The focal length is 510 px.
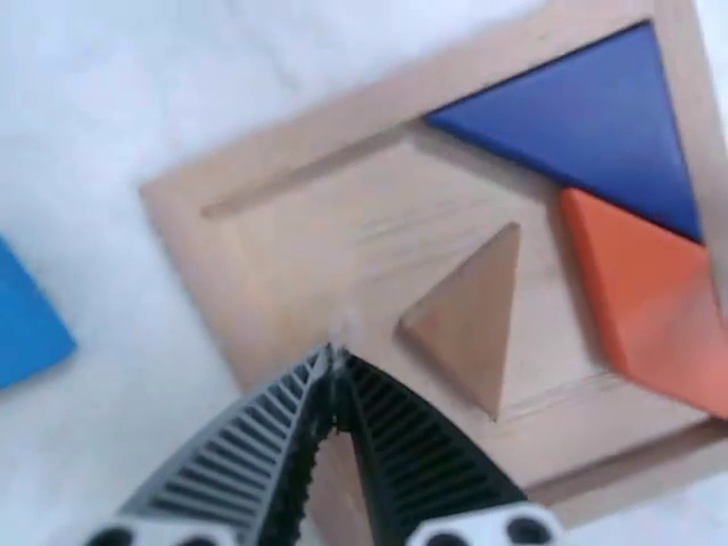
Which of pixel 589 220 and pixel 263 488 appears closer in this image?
pixel 263 488

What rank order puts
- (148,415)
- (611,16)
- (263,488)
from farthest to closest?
1. (148,415)
2. (611,16)
3. (263,488)

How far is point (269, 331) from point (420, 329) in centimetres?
3.7

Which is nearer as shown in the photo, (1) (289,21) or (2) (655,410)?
(1) (289,21)

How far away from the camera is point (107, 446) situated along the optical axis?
0.132 meters

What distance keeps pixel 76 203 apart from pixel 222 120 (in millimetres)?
39

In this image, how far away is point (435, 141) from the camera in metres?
0.116

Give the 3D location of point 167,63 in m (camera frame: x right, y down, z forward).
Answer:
(-0.043, -0.046, 0.113)

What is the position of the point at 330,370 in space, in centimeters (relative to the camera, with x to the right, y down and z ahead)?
(-0.7, 2.1, 11.2)

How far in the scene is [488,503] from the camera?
7.6 cm

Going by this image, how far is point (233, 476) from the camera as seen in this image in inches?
3.30

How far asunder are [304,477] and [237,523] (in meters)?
0.020

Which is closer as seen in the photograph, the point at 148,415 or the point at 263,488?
the point at 263,488

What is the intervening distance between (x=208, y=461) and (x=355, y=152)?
2.75 inches

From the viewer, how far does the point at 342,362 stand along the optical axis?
0.372ft

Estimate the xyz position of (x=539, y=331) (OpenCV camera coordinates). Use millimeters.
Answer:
(44, 14, 128)

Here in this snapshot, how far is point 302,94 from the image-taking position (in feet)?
0.377

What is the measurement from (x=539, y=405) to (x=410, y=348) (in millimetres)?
37

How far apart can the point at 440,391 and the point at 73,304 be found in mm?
92

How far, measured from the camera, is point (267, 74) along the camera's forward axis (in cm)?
11.4

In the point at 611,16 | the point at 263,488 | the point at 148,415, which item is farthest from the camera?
the point at 148,415

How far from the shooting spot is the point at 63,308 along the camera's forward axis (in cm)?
12.4

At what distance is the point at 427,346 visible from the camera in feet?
0.419
